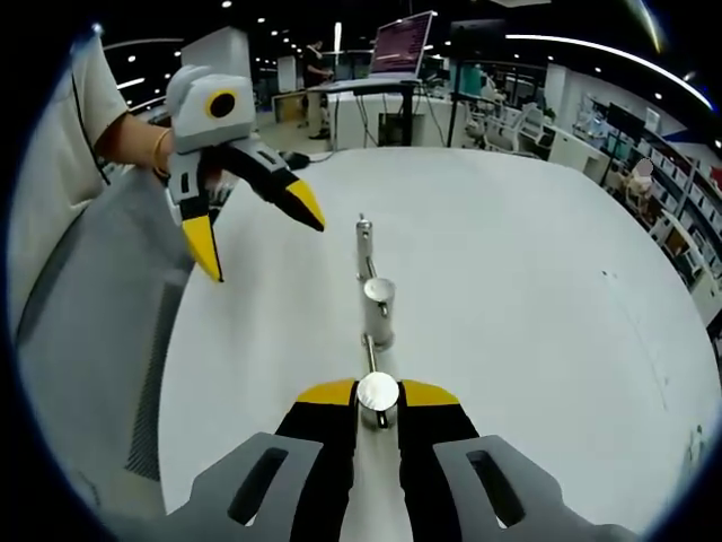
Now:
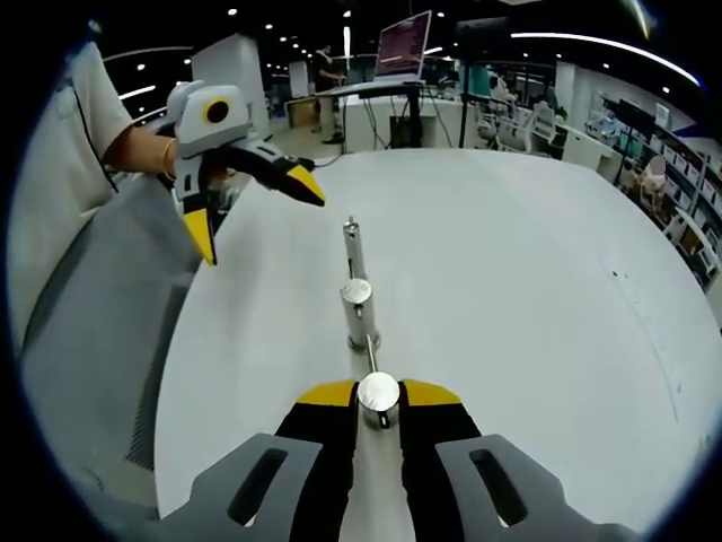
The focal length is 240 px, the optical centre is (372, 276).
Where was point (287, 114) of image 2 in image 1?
[273, 109]
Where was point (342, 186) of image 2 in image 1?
[339, 183]
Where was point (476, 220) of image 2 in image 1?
[474, 220]
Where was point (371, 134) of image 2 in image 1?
[362, 131]
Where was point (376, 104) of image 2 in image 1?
[368, 101]
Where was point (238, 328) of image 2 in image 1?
[242, 328]
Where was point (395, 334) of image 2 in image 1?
[406, 332]
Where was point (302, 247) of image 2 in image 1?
[304, 244]
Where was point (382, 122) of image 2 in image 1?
[373, 119]
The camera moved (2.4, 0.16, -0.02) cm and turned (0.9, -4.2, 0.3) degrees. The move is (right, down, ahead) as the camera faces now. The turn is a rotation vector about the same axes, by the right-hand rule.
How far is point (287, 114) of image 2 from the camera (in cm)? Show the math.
In image 1: (273, 109)
Lens distortion: too large to triangulate
Depth by eye ≈ 425.3 cm
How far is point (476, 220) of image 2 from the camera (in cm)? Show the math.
In image 1: (474, 220)
Lens distortion: too large to triangulate
Depth by eye ≈ 30.0 cm
